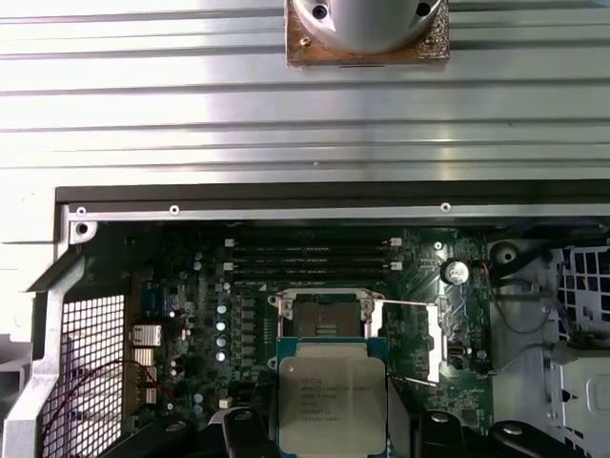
How much distance separates the camera from the surface at <466, 252>?
33 cm
depth of the surface at <579, 164>
36 cm
The cpu at <332, 395> is how far from the surface at <291, 168>?
26 cm
